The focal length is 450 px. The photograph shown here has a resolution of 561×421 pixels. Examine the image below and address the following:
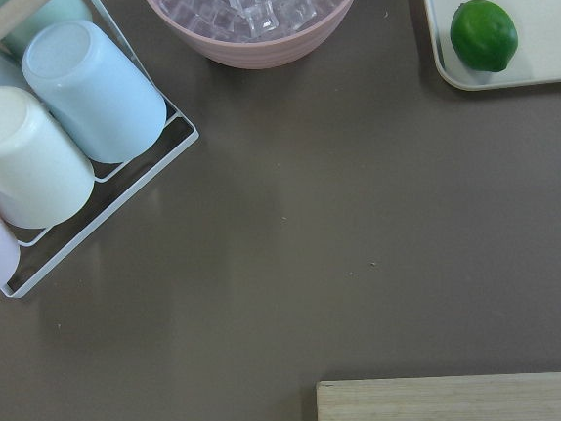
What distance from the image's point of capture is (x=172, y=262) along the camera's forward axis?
1.369 feet

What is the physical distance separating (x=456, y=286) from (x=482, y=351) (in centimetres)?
5.8

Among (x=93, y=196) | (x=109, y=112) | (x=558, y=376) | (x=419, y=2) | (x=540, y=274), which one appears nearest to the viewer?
(x=109, y=112)

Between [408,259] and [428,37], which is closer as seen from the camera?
[408,259]

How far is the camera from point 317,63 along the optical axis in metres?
0.457

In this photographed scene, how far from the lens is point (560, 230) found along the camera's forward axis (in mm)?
409

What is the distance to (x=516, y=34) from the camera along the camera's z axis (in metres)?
0.413

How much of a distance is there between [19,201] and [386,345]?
30.8 cm

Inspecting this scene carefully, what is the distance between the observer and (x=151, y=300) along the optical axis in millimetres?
410

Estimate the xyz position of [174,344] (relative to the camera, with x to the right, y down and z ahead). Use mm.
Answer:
(-94, 118, 400)

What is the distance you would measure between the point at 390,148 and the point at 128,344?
30.0 cm

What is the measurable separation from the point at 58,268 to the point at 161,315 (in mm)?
109

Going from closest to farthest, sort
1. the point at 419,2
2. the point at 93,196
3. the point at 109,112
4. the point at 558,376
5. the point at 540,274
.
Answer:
the point at 109,112 → the point at 558,376 → the point at 540,274 → the point at 93,196 → the point at 419,2

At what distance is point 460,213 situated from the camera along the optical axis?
1.365 ft

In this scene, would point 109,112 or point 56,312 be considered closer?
point 109,112

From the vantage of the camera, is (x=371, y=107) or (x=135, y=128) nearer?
(x=135, y=128)

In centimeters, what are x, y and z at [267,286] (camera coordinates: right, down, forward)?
(-1.2, 6.9, 40.8)

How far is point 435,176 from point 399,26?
0.526 ft

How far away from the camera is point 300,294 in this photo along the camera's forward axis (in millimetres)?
405

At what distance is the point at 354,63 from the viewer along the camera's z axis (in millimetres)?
455

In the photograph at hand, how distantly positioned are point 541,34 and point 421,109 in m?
0.146

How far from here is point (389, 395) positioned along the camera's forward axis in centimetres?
37.0

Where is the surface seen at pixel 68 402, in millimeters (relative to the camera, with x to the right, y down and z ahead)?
(-184, 168, 392)
